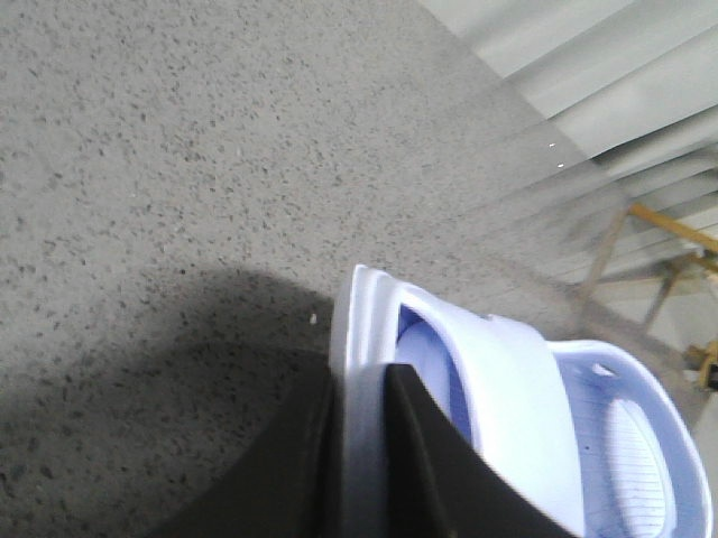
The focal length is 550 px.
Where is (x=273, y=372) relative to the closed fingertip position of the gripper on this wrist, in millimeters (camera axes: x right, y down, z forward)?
(-32, 14, 89)

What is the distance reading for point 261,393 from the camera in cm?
19.8

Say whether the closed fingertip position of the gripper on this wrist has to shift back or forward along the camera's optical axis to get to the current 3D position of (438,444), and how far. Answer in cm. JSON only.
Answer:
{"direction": "back", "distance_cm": 3.4}

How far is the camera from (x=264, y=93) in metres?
0.259

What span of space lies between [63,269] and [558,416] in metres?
0.153

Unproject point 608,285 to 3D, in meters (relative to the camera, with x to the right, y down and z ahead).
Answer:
(0.289, 0.045, 0.646)

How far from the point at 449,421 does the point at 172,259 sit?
0.128 meters

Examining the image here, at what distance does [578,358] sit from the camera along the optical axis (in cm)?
24.1

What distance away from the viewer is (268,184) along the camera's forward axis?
24.0cm

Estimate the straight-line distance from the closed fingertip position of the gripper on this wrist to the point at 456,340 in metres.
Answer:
0.044

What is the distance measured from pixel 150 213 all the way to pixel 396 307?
101 mm

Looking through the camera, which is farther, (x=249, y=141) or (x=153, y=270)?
(x=249, y=141)

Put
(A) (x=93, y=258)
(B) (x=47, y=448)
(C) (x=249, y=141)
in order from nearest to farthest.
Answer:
(B) (x=47, y=448)
(A) (x=93, y=258)
(C) (x=249, y=141)

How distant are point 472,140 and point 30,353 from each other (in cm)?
37.9

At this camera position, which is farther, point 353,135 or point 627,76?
point 627,76

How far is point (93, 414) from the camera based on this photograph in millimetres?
151

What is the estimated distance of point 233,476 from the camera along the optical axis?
73mm

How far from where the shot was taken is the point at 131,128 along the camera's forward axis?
193mm

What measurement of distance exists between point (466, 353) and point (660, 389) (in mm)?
143

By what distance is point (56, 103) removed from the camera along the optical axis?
6.86 inches

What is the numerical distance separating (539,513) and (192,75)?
0.209 meters

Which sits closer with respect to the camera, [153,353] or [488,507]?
[488,507]

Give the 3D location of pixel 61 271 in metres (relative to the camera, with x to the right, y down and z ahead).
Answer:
(-0.084, 0.007, 0.158)

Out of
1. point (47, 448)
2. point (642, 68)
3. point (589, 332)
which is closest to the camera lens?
point (47, 448)

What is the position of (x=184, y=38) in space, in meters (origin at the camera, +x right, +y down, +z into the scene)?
(-0.072, -0.086, 0.229)

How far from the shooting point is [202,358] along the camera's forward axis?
0.184 meters

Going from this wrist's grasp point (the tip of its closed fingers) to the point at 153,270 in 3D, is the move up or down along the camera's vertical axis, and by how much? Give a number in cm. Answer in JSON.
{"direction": "up", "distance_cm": 2.5}
